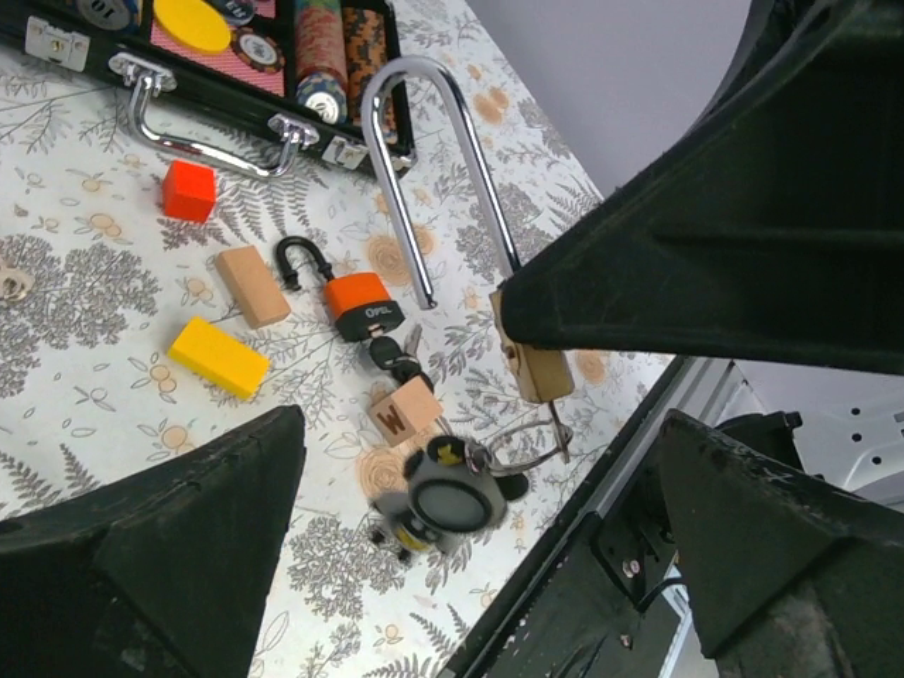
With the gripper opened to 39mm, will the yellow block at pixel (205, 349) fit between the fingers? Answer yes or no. yes
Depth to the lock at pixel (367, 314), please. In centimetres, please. The depth is 40.5cm.
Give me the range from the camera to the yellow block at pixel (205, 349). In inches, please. The depth is 13.2in.
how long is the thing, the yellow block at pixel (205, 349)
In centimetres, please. Around 5.0cm, longest side.
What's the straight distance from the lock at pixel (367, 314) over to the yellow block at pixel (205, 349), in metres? Approximately 0.106m.
